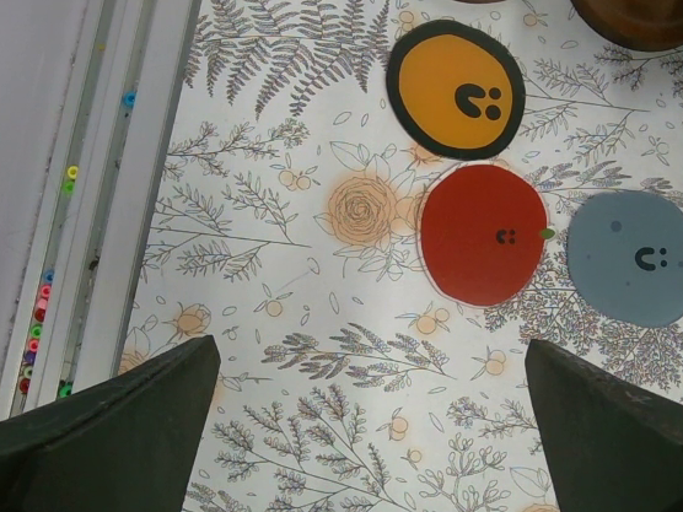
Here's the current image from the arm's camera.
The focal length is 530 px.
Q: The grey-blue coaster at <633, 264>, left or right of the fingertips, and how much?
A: Maybe 16.0 centimetres right.
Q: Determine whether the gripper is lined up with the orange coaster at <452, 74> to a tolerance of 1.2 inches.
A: no
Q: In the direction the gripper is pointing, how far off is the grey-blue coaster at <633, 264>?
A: Something like 13.7 centimetres.
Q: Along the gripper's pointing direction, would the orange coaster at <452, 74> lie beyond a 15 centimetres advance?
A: yes
